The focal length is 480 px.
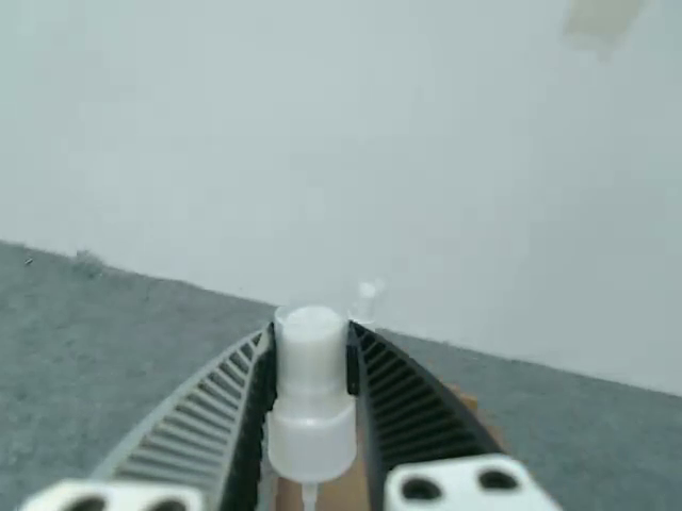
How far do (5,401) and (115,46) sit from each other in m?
0.310

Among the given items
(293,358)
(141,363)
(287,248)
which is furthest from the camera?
(287,248)

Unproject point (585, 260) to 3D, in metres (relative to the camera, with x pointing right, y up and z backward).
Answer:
(0.272, -0.002, -0.534)

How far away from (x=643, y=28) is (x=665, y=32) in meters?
0.022

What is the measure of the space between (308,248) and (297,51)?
0.198 meters

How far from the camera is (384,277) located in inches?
21.35

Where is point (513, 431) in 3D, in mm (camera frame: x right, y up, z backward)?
(168, -168, -468)

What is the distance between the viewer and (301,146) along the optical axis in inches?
18.72

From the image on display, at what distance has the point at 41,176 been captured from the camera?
1.602 feet

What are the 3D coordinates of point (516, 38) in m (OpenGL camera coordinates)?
(0.158, 0.197, -0.432)

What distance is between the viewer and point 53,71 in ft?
1.457

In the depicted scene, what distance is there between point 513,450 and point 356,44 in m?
0.398

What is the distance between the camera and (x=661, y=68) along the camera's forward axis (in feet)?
1.452

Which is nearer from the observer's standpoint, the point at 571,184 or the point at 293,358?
the point at 293,358

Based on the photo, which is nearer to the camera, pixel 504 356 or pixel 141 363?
pixel 141 363

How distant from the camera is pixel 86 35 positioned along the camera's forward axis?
431 mm

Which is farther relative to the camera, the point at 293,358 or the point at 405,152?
the point at 405,152

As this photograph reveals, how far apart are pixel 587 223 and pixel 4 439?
0.545 m

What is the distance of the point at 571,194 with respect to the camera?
49.9 centimetres

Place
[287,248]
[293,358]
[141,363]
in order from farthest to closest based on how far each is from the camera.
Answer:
1. [287,248]
2. [141,363]
3. [293,358]

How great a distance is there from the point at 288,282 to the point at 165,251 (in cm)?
13.8

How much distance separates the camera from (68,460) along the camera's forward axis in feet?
1.024

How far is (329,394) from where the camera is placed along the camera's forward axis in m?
0.125
